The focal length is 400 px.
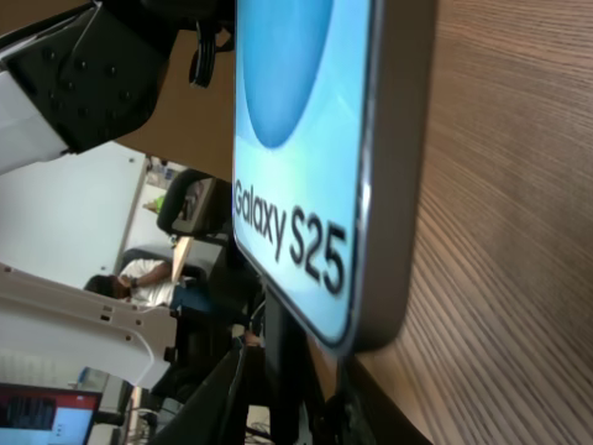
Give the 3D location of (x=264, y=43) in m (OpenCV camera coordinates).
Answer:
(-0.006, -0.033, 0.074)

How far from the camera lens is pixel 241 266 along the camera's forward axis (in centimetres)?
234.5

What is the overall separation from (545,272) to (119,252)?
2.413 m

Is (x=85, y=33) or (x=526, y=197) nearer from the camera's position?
(x=85, y=33)

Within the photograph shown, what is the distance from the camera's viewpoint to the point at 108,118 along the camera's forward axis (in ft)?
0.683

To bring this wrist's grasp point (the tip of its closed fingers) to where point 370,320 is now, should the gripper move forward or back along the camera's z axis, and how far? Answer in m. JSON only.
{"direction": "back", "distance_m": 0.050}

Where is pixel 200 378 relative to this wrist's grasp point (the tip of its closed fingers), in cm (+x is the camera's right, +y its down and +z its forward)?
(-8.8, 11.1, 27.6)

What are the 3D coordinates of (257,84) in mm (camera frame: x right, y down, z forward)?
(-8, -27, 79)

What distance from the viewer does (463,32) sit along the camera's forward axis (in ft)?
1.170

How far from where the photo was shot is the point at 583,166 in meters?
0.230

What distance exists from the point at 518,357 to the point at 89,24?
0.289 m

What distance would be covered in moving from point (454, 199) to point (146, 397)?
0.325m

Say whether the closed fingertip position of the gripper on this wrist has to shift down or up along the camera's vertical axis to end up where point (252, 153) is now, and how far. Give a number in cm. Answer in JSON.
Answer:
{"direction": "up", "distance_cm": 4.9}

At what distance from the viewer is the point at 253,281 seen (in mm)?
2394

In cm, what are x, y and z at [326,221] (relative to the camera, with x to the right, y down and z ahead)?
(0.4, 0.0, 5.0)

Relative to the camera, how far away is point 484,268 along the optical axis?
274 mm

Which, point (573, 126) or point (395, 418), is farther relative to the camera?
point (573, 126)

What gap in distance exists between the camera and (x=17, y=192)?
80.67 inches

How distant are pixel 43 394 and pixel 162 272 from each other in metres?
1.091

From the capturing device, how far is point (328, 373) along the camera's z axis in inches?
16.27

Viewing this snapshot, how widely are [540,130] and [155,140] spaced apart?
686mm

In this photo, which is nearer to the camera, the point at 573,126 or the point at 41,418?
the point at 573,126

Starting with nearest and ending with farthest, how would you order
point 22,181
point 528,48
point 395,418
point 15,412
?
point 395,418
point 528,48
point 15,412
point 22,181

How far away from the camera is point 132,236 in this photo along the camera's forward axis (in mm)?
2310

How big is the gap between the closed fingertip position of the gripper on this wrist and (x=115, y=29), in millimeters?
173

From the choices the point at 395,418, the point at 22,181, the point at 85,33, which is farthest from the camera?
the point at 22,181

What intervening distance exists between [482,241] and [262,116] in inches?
9.81
